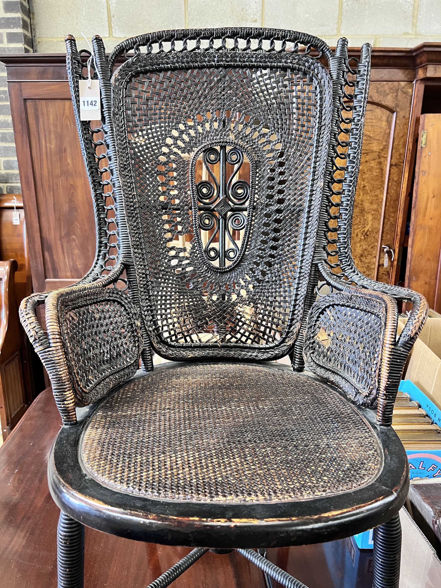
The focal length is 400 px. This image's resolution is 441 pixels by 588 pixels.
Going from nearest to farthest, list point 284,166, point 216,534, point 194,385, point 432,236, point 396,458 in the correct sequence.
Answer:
1. point 216,534
2. point 396,458
3. point 194,385
4. point 284,166
5. point 432,236

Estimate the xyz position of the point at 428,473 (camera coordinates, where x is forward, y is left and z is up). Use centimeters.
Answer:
(109, -57, -49)

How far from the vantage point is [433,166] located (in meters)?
1.88

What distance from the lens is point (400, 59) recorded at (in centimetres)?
178

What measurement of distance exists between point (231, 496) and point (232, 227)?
657 millimetres

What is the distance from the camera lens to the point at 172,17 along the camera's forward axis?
2289mm

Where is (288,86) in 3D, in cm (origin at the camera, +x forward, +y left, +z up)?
(95, -16, 49)

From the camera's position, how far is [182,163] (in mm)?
970

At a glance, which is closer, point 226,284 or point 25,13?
point 226,284

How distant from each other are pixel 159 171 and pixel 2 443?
1693 mm

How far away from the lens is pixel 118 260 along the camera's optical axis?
36.3 inches

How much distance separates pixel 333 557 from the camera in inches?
41.9

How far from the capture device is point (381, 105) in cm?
185

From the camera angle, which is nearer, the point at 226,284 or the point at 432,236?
the point at 226,284

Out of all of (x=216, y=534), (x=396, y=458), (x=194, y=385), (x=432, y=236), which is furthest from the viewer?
(x=432, y=236)

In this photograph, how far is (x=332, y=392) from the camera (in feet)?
2.57

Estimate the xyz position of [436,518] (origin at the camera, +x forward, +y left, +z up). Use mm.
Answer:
(904, -487, -507)

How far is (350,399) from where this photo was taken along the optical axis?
76 centimetres

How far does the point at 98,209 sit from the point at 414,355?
1.17 metres

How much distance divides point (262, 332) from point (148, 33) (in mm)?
731

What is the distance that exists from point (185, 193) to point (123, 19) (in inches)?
76.0

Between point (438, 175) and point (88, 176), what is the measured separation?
1.67 m
